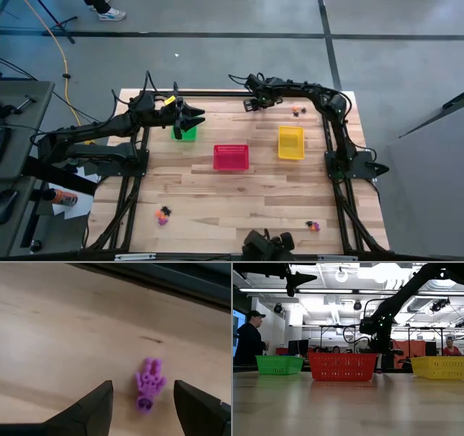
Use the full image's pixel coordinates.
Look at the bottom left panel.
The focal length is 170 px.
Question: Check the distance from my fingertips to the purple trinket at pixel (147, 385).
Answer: 4 millimetres.

